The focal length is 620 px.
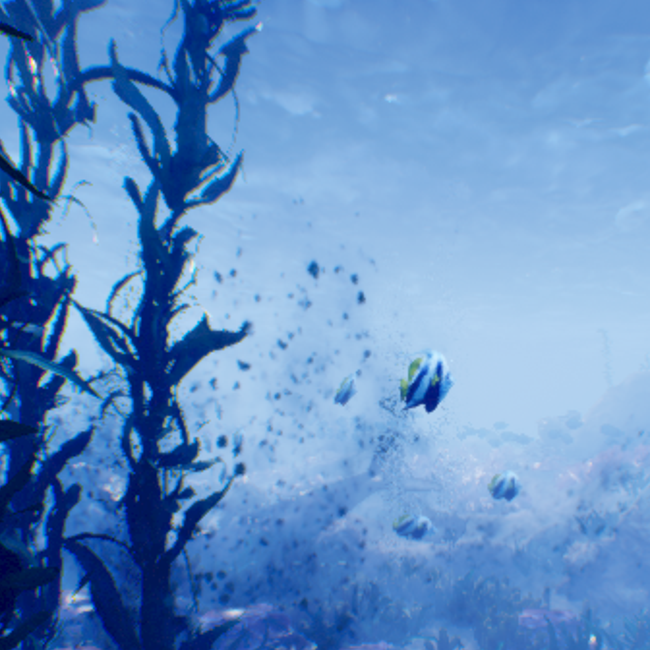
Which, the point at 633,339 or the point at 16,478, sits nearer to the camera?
the point at 16,478

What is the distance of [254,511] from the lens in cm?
1712

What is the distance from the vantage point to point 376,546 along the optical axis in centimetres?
1580

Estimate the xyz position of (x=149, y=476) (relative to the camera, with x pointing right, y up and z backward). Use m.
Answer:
(-1.20, -1.11, -4.63)

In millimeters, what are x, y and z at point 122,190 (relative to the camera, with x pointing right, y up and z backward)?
(-7381, 4922, -26415)

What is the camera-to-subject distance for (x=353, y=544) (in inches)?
590

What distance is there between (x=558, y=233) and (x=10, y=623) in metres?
28.2

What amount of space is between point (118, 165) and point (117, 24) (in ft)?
28.8

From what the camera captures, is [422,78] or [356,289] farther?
[356,289]

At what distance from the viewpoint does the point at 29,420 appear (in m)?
4.47

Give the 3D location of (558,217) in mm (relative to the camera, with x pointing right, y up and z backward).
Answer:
(10254, 4631, -26267)

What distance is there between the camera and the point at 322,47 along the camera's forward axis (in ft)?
50.7

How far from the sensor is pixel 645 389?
26620 millimetres

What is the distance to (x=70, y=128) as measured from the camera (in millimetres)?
5180

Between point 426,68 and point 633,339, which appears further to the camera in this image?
point 633,339

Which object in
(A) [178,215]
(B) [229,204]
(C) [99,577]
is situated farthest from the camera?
(B) [229,204]

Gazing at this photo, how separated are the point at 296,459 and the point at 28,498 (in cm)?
4120

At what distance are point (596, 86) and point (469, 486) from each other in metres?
18.6

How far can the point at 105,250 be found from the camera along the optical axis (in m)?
36.2

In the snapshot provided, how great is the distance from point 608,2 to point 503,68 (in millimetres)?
3119

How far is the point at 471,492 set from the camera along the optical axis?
27539mm

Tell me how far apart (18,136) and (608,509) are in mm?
22099

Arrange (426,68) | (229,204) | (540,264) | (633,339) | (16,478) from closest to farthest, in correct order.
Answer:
(16,478)
(426,68)
(229,204)
(540,264)
(633,339)
